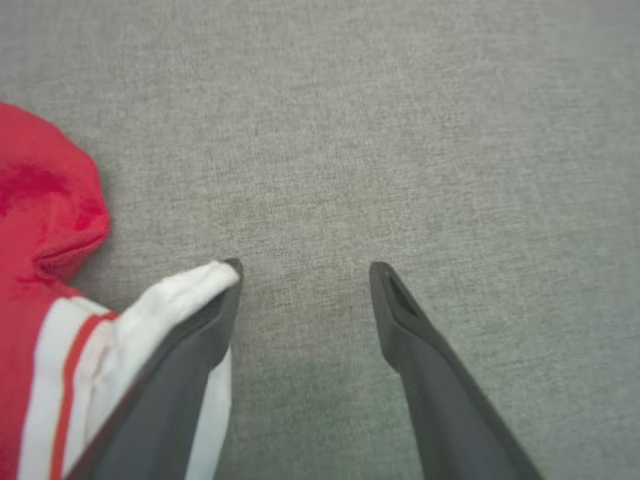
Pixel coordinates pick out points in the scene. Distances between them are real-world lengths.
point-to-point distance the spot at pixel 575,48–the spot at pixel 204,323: 200 mm
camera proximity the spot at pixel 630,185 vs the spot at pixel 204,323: the spot at pixel 204,323
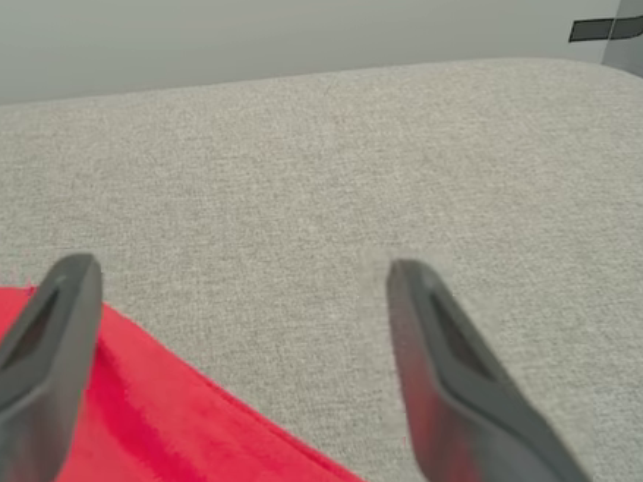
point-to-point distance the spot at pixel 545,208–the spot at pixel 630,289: 54 mm
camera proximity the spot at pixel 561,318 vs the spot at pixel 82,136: the spot at pixel 561,318
